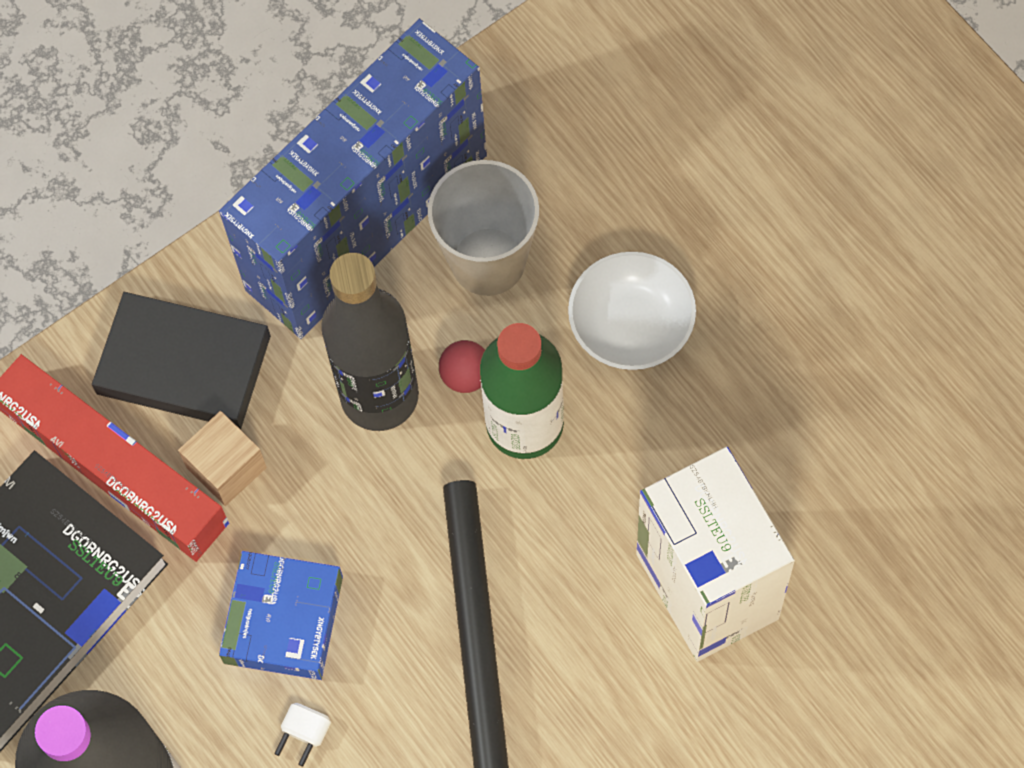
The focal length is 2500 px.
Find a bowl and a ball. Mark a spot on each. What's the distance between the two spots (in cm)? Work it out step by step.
Bowl: pixel (632, 310), depth: about 190.2 cm
Ball: pixel (461, 366), depth: about 185.3 cm
Difference across the image: about 13.6 cm
Depth difference = 190.2 - 185.3 = 4.9 cm
Distance = sqrt(difference across the image^2 + depth difference^2) = sqrt(13.6^2 + 4.9^2) = 14.5 cm
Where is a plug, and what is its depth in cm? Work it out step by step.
Position in the image: (303, 728)
Opposite edges: (281, 726), (320, 743)
Apparent size = sqrt((320 - 281)^2 + (743 - 726)^2) = 43 px
Physical size: about 3.0 cm
Depth = focal length * physical size / apparent size = 2500 * 3.0 / 43 = 174.4 cm
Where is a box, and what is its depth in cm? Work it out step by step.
Position in the image: (281, 615)
Opposite edges: (269, 671), (292, 559)
Apparent size = sqrt((292 - 269)^2 + (671 - 559)^2) = 114 px
Physical size: about 8.3 cm
Depth = focal length * physical size / apparent size = 2500 * 8.3 / 114 = 182.0 cm
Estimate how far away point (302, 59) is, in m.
2.677
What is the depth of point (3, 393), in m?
1.851
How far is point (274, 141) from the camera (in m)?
2.643
